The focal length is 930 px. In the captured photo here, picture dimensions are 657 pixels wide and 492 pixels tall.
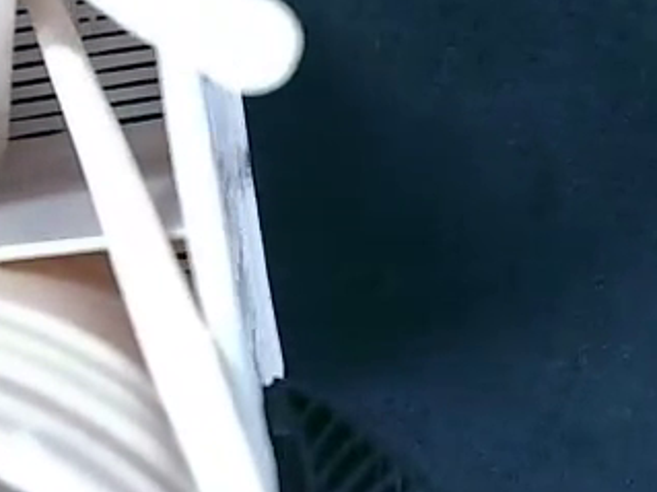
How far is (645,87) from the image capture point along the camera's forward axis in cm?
22.6

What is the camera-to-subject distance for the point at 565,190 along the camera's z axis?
23.1 centimetres

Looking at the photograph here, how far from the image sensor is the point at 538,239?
0.234 metres

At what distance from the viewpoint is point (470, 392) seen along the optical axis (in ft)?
0.796

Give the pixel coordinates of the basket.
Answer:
(225,243)

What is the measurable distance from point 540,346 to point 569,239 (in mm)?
28

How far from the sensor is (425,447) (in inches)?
9.71

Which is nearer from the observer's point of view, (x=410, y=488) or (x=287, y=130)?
(x=410, y=488)

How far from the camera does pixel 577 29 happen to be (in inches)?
8.78

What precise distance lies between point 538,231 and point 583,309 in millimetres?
24

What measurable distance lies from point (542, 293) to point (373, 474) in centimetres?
13.2

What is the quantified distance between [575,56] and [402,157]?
0.046 m

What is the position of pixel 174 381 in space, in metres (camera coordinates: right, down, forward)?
(-0.017, 0.015, 0.099)

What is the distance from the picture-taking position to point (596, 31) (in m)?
0.223

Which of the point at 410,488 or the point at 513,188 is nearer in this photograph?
the point at 410,488

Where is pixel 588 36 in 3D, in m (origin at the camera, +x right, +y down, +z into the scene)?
(0.060, -0.049, 0.224)

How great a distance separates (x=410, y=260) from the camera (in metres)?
0.235
